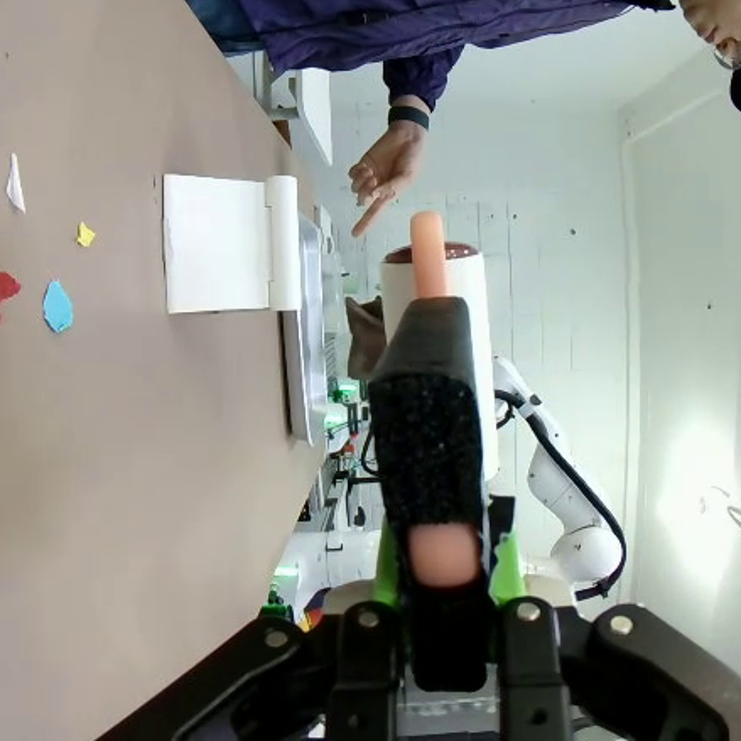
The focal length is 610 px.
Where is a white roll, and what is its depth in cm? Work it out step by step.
Position in the image: (281, 191)
Edges: (280, 176), (285, 309)
Apparent span = sqrt((285 - 280)^2 + (309 - 176)^2) = 133 px
Physical span ≈ 10.6 cm
Depth = focal length * physical span / apparent span = 610 * 10.6 / 133 = 48.6 cm
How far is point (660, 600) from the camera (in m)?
3.55
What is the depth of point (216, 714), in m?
0.07
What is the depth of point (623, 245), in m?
4.12
